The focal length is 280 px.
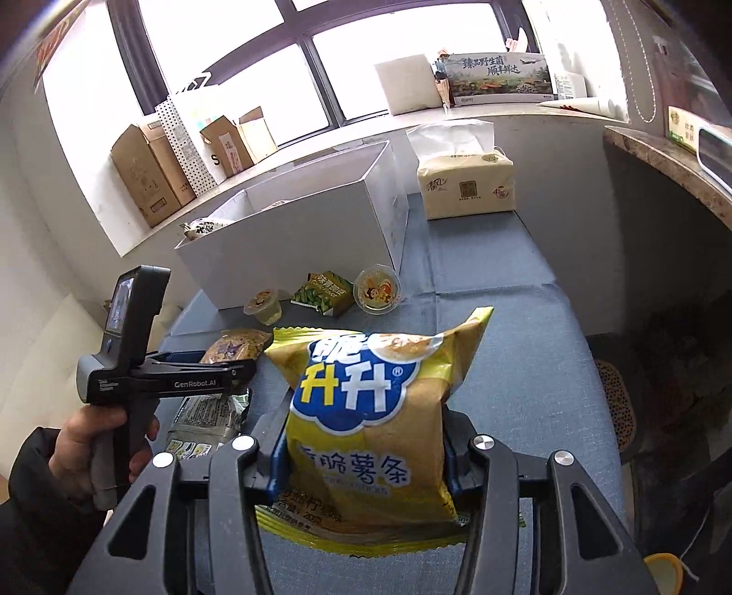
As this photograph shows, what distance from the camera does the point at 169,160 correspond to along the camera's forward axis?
678 millimetres

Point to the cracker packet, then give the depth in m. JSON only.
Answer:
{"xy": [238, 348], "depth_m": 0.281}

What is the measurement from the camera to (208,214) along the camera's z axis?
0.57 metres

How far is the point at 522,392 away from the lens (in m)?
0.17

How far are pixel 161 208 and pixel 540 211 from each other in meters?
1.14

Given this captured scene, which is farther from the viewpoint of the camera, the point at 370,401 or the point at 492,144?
the point at 492,144

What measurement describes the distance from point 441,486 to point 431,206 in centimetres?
37.0

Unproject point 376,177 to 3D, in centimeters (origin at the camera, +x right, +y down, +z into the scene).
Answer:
(1.6, -14.4, 26.5)

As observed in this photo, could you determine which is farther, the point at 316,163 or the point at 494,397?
the point at 316,163

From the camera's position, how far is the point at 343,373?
0.08 metres

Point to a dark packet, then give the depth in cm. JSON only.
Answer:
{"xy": [206, 412], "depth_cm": 20.9}

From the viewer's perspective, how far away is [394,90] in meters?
0.61

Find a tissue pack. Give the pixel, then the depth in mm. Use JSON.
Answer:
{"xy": [465, 183], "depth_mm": 330}

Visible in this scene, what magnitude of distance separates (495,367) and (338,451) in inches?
6.37

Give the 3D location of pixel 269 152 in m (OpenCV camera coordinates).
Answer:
(-0.333, -0.602, 0.865)

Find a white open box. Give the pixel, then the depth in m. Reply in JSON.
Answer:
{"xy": [298, 229], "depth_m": 0.273}

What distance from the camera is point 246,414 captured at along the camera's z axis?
8.60 inches

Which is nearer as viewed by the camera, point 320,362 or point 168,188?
point 320,362

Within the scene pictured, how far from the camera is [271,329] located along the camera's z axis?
1.045ft

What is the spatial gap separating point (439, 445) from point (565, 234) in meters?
0.60

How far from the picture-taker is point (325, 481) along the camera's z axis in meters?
0.08

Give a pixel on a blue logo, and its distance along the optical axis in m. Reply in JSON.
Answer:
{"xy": [371, 412], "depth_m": 0.075}
